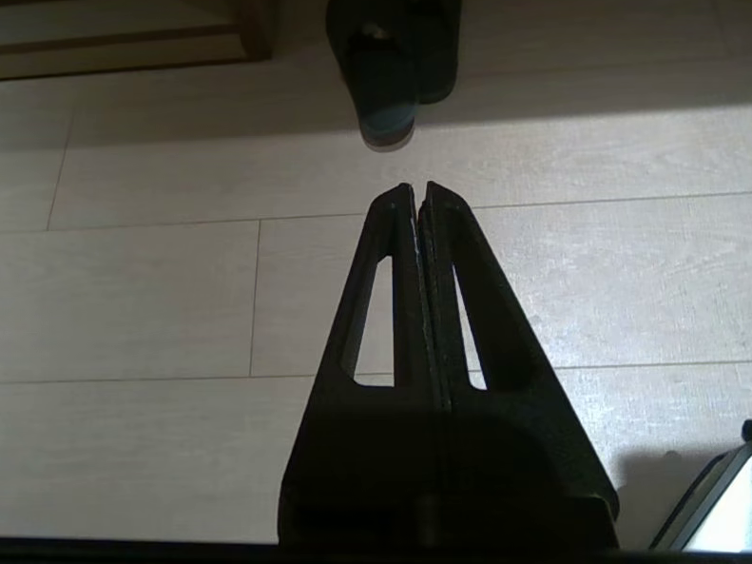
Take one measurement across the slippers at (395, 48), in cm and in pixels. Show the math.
Actual size ≈ 18.1 cm
Edges: (340, 68), (461, 25)
Size in the image = √((461 - 340)² + (68 - 25)²) = 128 px
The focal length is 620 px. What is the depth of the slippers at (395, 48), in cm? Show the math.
Depth = focal length · actual size / size in the image = 620 · 18.1 / 128 = 87.7 cm
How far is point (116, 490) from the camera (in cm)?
66.9
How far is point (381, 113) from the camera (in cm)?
79.0
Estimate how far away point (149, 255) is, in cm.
78.1
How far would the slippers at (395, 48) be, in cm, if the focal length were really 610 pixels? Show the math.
Depth = focal length · actual size / size in the image = 610 · 18.1 / 128 = 86.3 cm
